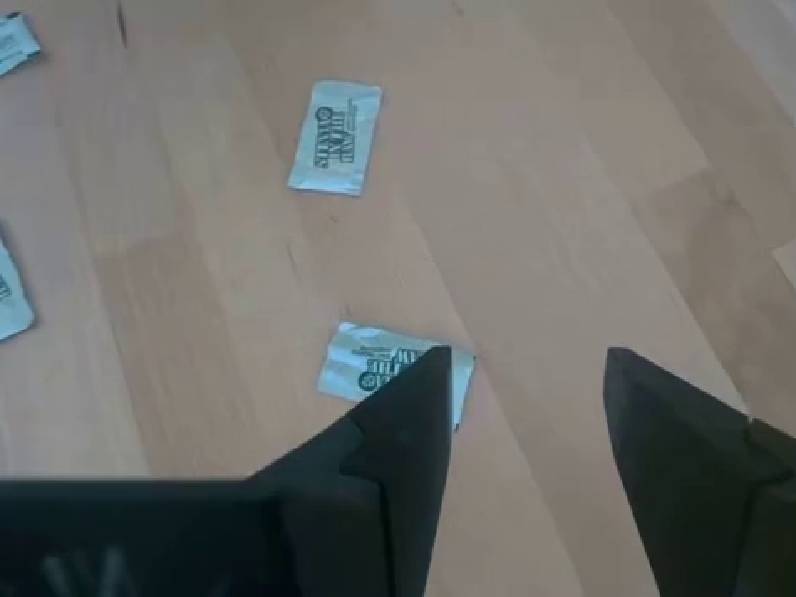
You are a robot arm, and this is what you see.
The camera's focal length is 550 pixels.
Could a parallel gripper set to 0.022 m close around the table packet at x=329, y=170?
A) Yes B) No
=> B)
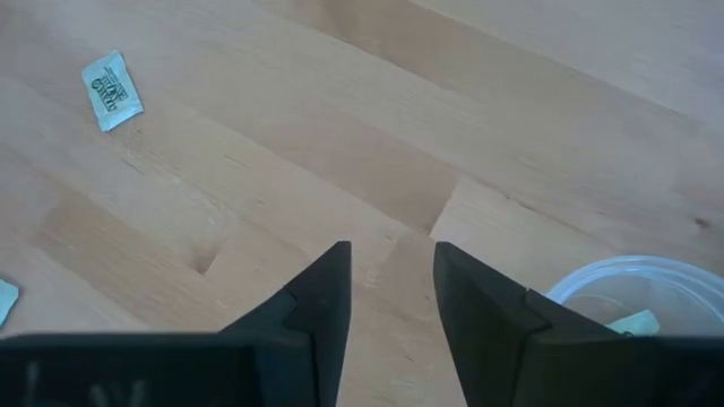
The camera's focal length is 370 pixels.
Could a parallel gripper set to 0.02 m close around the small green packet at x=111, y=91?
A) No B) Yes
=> A)
